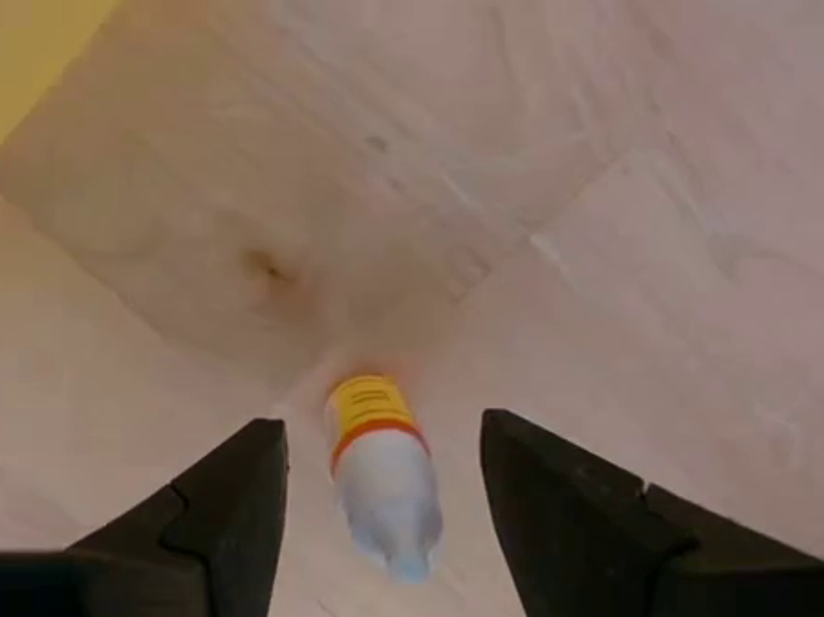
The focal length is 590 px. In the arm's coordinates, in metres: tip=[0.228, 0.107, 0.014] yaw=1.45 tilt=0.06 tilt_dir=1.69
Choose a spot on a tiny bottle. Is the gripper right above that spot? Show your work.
Tiny bottle: at (381, 458)
Spot straight below the gripper: (387, 430)
Offset right in the image ≈ -0.002 m
Offset up in the image ≈ 0.000 m
Image right, in the arm's axes = (cos(yaw), sin(yaw)) = (cos(1.45), sin(1.45)) = (0.121, 0.993)
Image up, in the arm's axes = (-sin(yaw), cos(yaw)) = (-0.993, 0.121)
Move = offset right × image right + offset up × image up = -0.002 × (0.121, 0.993) + 0.000 × (-0.993, 0.121) = (0.000, -0.002) m
New position = tip + move = (0.228, 0.107) + (0.000, -0.002) = (0.228, 0.105) m
Length of the move = √(0.000² + (-0.002)²) = 0.002 m
Lined up (within 0.02 m)? 0.002 < 0.02, so yes
